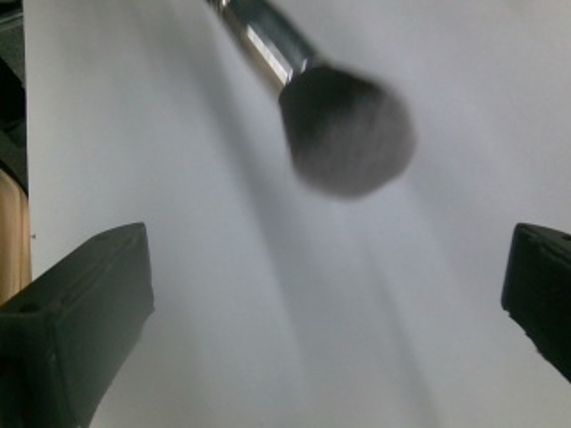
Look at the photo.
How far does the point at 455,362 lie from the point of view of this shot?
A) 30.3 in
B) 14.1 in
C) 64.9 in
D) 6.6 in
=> D
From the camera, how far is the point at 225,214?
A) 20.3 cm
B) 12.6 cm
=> A
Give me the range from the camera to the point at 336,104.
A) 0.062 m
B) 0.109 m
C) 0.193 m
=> B
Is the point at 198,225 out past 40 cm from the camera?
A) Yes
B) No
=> B
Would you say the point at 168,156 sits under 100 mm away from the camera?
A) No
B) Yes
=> A
